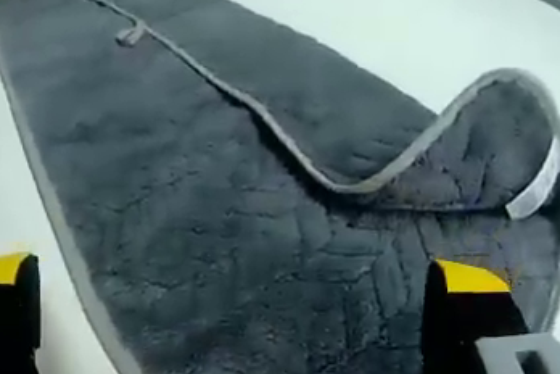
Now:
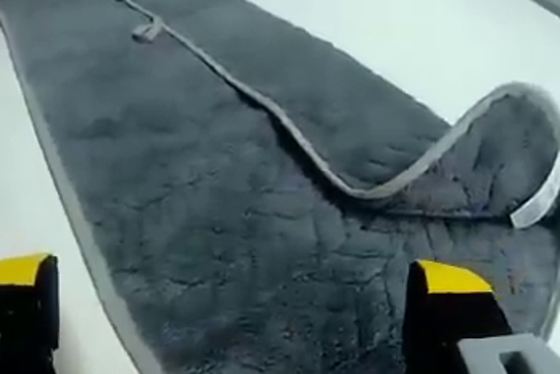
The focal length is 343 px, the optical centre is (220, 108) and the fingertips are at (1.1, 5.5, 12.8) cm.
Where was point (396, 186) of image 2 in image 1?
[382, 180]
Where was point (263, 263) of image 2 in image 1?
[244, 263]
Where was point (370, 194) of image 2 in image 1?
[355, 189]
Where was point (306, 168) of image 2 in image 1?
[288, 165]
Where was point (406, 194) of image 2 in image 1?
[393, 188]
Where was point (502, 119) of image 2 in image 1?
[491, 106]
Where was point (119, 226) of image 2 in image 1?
[99, 229]
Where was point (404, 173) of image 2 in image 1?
[389, 166]
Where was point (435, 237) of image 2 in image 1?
[426, 232]
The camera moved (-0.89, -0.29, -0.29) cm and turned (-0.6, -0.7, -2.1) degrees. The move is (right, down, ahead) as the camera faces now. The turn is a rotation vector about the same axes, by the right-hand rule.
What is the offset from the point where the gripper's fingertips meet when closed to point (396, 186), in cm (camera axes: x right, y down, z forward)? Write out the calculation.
Same point in image 1: (382, 180)
Lens distortion: too large to triangulate
Depth by eye ≈ 14.2 cm
Right of the camera ≈ 8.2 cm
Down from the camera ≈ 3.6 cm
From the fingertips = (right, down, depth) - fingertips = (8.2, 3.6, 14.2) - (1.1, 5.5, 12.8) = (7.1, -1.9, 1.4) cm
Between the fingers? no
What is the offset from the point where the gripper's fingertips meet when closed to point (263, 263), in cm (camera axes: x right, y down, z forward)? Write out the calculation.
Same point in image 1: (244, 263)
Lens distortion: noticeable, but triangulation still works here
With the camera's turn undone = (244, 263) rotated by (0.6, 0.7, 2.1) degrees = (242, 260)
Parallax in x = 242 - 263 = -21 px
Pixels from centre = 242 - 220 = 22 px
Depth = (focal length · move right - pixels from centre · move ahead) / parallax = (343 · (-0.89) - 22 · (-0.29)) / (-21) = (-305.27 - (-6.38)) / (-21) = -298.89 / (-21) = 14.2 cm
Right of the camera ≈ 1.9 cm
Down from the camera ≈ 7.0 cm
From the fingertips = (right, down, depth) - fingertips = (1.9, 7.0, 14.2) - (1.1, 5.5, 12.8) = (0.8, 1.5, 1.4) cm
Between the fingers? maybe
